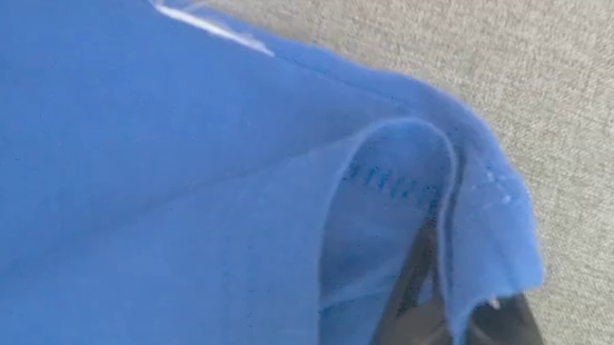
- What is the depth value of the spot at pixel 584,247? Use cm. Roughly is fine.
- 13 cm
- Depth estimate for the spot at pixel 513,58, please. Use cm. Roughly is fine.
- 13 cm
- Judging from the image, how far is the spot at pixel 330,43 from the spot at pixel 259,126? Use cm. Roughly is fine.
- 3 cm
- How long would a straight line from the spot at pixel 111,134 to the spot at pixel 253,101 be? Use cm. Roughly is fine.
- 3 cm
- Straight-line distance, the spot at pixel 584,247 to the spot at pixel 513,58? Use cm. Roughly is fine.
- 5 cm
- Say the depth of the spot at pixel 111,134. Use cm. Roughly is fine.
- 14 cm
